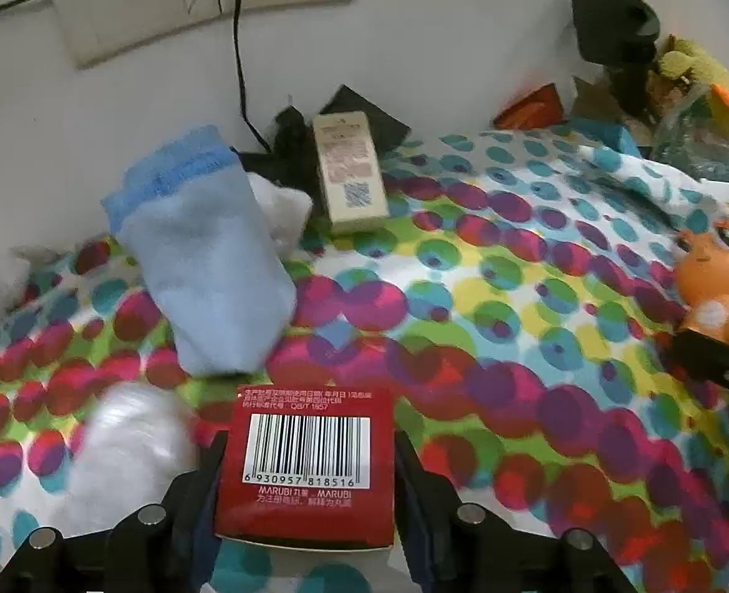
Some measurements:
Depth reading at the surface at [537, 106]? 295 mm
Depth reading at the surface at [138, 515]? 61 mm
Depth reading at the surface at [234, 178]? 135 mm
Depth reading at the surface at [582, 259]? 205 mm
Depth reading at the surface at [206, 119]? 206 mm
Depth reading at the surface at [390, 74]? 241 mm
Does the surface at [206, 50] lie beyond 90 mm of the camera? Yes
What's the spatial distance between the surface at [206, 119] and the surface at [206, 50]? 46 mm
